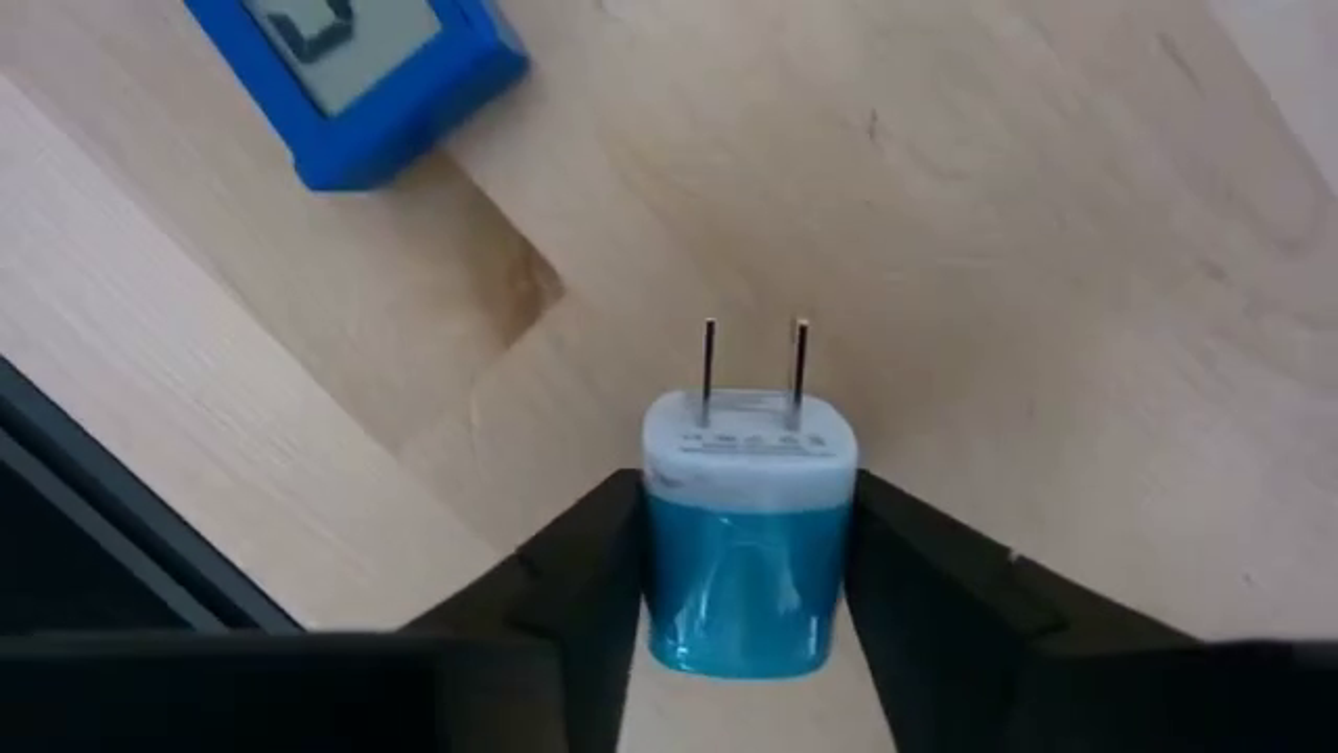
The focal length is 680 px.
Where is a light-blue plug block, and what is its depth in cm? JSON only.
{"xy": [751, 565], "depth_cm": 8.7}
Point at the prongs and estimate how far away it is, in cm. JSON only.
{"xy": [799, 364], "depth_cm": 10.5}
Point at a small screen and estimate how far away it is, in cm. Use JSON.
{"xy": [358, 65], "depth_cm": 8.8}
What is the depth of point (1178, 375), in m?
0.102
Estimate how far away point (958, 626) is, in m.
0.068
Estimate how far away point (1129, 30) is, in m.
0.090
